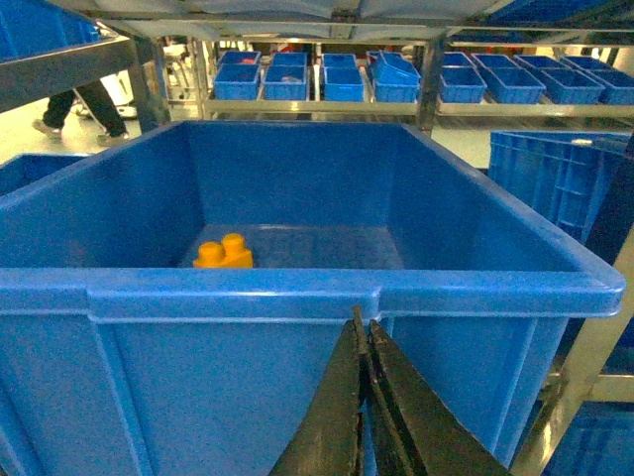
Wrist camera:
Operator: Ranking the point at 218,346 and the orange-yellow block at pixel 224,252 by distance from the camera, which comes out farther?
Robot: the orange-yellow block at pixel 224,252
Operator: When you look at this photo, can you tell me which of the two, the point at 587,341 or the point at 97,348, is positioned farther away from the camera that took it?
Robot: the point at 587,341
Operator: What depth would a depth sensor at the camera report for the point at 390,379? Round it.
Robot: 8 cm
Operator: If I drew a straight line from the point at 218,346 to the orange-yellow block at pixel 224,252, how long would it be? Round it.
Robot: 33 cm
